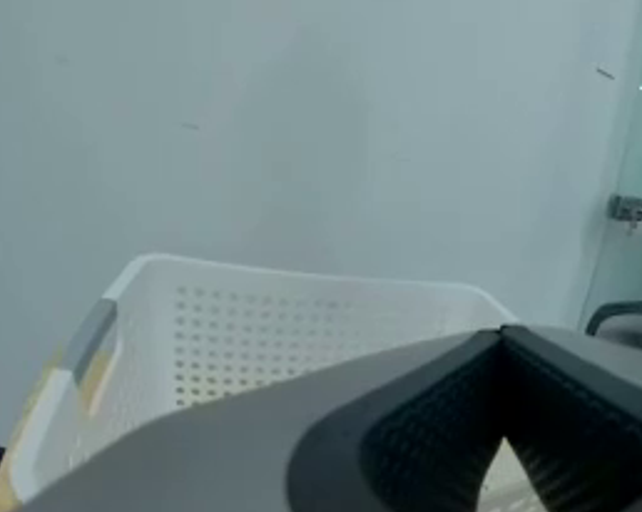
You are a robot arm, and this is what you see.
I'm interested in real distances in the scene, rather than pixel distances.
How far is point (x=466, y=237) from point (x=513, y=177)?
Approx. 0.20 m.
Estimate the distance from the camera to point (x=364, y=329).
Approx. 0.42 m.
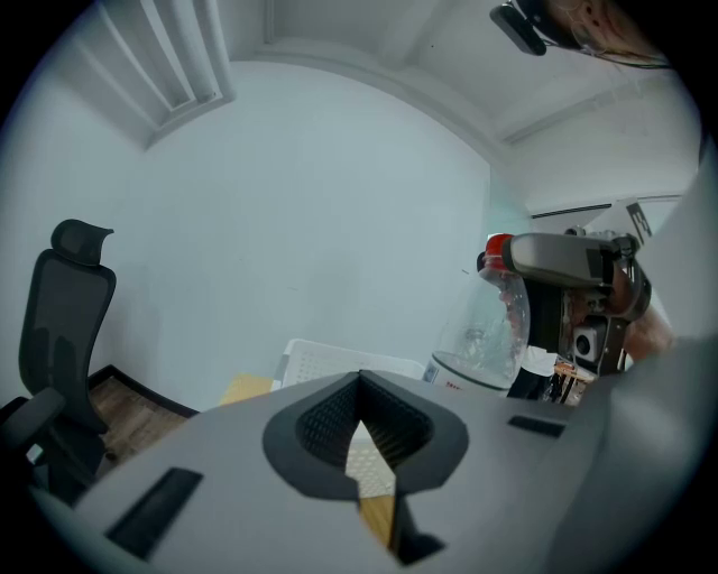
How far is point (x=283, y=301) from point (x=440, y=322)?
Approx. 0.95 m.
Estimate the distance from the camera to point (x=478, y=212).
Approx. 1.05 m.
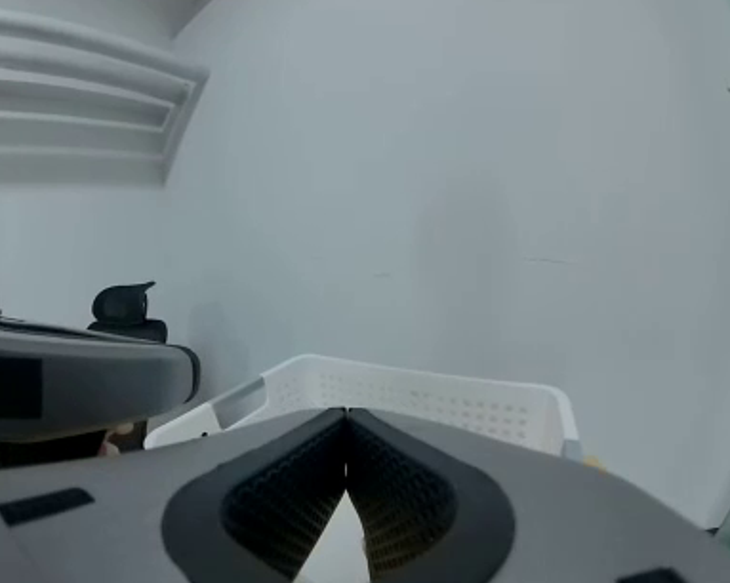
How far is point (x=199, y=294) from point (x=366, y=60)?
Approx. 1.23 m.
Estimate the distance from the camera to point (x=164, y=250).
Approx. 1.35 m.
